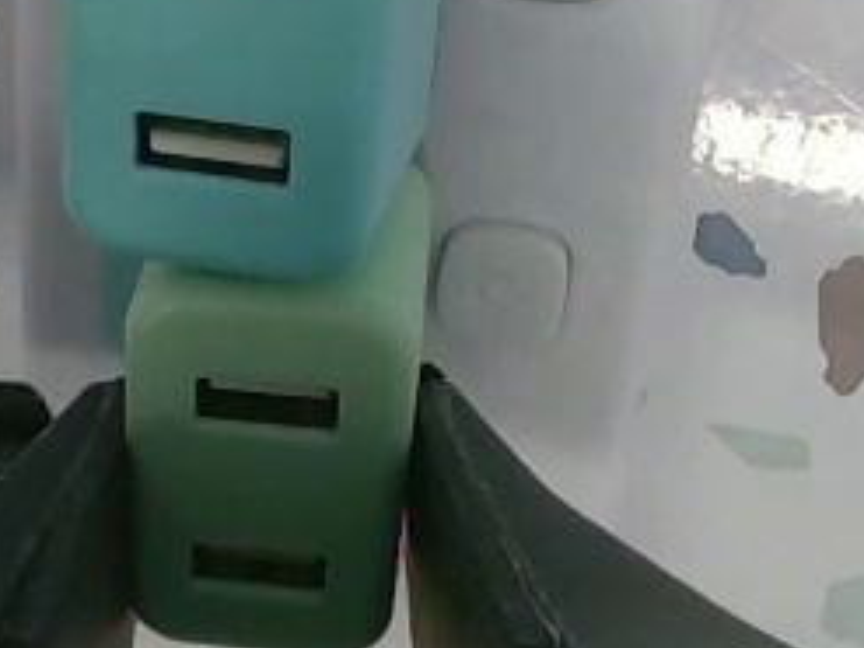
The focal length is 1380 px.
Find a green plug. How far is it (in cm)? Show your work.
Pixel: (264, 457)
Endpoints: (128, 394), (413, 418)
Apparent size = sqrt((413 - 128)^2 + (418 - 394)^2) = 286 px
True size ≈ 2.5 cm
Distance from the camera = focal length * true size / apparent size = 1380 * 2.5 / 286 = 12.1 cm
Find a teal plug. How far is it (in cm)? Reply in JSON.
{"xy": [257, 1], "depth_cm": 10.3}
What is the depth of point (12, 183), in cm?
20.0
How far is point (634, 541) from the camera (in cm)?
20.9
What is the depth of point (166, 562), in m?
0.130
